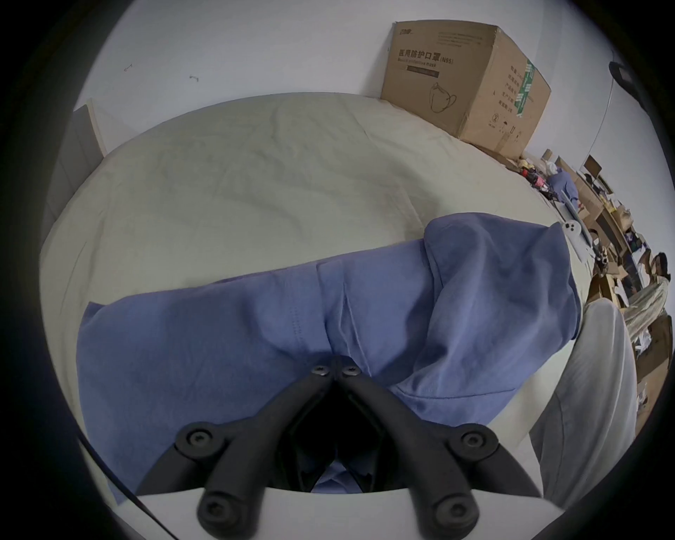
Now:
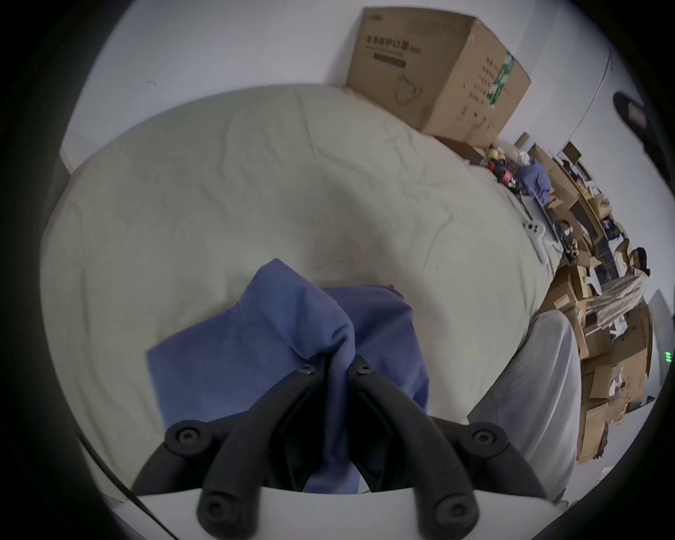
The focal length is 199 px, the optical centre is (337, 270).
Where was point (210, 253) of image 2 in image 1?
[264, 197]
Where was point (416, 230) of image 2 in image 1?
[476, 207]
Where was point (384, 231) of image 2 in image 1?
[449, 202]
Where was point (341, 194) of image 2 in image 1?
[402, 167]
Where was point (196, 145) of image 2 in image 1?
[245, 124]
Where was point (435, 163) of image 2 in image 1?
[477, 161]
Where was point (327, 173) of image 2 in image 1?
[384, 151]
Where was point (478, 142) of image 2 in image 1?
[509, 153]
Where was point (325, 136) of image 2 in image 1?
[375, 127]
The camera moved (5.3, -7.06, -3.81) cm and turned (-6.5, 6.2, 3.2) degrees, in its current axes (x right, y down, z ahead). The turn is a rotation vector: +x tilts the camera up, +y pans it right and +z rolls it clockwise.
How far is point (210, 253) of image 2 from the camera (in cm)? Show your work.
Match in image 1: (264, 197)
Lens distortion: too large to triangulate
Estimated depth: about 20.8 cm
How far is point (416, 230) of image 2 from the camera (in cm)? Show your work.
Match in image 1: (476, 207)
Lens distortion: too large to triangulate
Estimated depth: about 28.7 cm
